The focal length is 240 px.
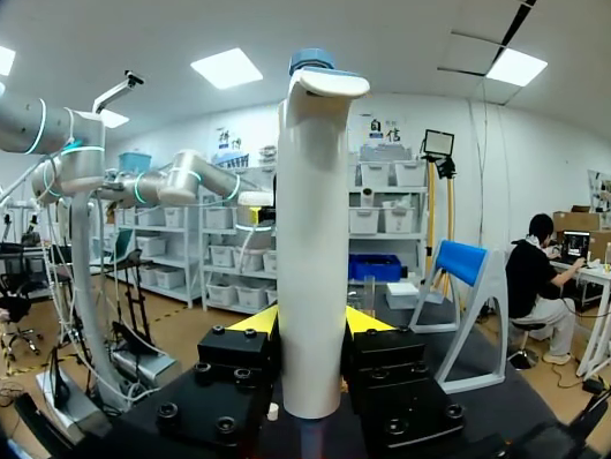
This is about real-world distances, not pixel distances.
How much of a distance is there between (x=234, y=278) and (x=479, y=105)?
3769mm

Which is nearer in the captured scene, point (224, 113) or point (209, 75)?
point (209, 75)

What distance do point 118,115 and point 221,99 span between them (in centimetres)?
186.7

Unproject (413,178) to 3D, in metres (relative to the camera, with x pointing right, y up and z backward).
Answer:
(0.968, 0.457, -2.005)

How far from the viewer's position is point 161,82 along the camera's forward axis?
83.87 inches

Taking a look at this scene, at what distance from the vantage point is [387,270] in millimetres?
2024

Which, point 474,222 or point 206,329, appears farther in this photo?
point 474,222

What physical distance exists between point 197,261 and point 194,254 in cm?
12.7

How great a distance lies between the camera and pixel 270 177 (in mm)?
2344

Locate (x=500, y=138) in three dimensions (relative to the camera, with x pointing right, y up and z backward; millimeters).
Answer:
(2463, 1119, -2173)

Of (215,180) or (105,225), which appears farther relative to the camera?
(105,225)

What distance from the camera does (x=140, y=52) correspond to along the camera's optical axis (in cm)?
146.9

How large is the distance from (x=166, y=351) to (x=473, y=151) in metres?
3.740

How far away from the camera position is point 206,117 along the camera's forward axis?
10.359ft

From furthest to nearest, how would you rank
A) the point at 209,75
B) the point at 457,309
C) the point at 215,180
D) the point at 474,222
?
1. the point at 474,222
2. the point at 209,75
3. the point at 215,180
4. the point at 457,309

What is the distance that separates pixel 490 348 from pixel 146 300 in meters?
3.473

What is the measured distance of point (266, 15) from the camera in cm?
133.5

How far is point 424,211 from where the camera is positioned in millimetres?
2340

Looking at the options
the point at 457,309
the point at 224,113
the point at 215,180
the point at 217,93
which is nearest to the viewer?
the point at 457,309

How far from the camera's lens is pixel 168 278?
2805mm

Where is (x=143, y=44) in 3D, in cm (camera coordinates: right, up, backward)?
(-153.0, 168.4, -136.7)

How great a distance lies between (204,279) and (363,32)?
9.991ft

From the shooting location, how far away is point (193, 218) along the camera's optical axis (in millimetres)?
2815
